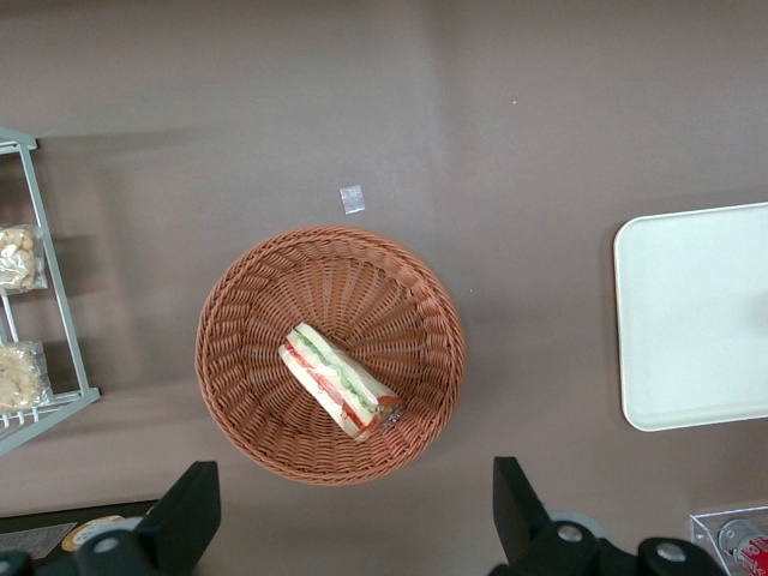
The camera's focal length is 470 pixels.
[INFO] estimated width of the basket: 29.4 cm
[INFO] depth at the basket: 54.7 cm
